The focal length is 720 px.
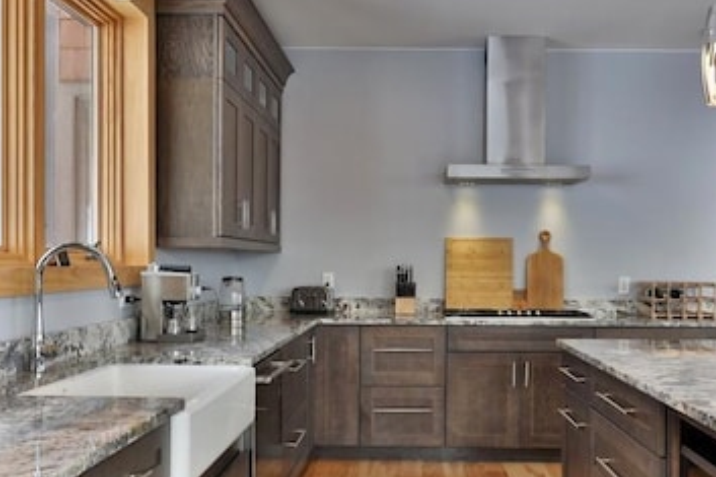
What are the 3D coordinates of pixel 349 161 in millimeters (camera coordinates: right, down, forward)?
(-51, -528, 4993)

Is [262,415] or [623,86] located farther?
[623,86]

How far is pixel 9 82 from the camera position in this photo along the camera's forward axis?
2362 mm

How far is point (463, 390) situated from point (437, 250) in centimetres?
102

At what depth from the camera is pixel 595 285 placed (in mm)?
4873

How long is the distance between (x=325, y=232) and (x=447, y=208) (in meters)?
0.85

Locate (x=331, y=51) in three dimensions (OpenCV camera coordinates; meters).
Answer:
(-0.18, -1.28, 5.03)

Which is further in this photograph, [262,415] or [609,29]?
[609,29]

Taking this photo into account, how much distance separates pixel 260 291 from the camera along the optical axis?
4.93 meters

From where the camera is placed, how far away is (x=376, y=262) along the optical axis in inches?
195

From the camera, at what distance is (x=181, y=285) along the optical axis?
10.1 feet

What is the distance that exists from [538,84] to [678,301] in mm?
1694

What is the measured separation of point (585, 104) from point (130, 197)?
3.17 metres

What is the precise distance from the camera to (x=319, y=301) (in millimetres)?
4710

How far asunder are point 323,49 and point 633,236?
2491 mm

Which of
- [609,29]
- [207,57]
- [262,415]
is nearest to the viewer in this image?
[262,415]

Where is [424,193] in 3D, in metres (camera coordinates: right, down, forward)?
(0.46, -0.30, 4.95)

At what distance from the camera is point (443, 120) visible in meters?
4.96

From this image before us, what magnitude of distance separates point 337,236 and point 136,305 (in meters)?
1.99

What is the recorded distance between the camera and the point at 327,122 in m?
5.01

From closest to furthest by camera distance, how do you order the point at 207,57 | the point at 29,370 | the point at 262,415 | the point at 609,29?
the point at 29,370 < the point at 262,415 < the point at 207,57 < the point at 609,29

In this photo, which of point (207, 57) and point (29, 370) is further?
point (207, 57)

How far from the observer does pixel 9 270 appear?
2.20 meters
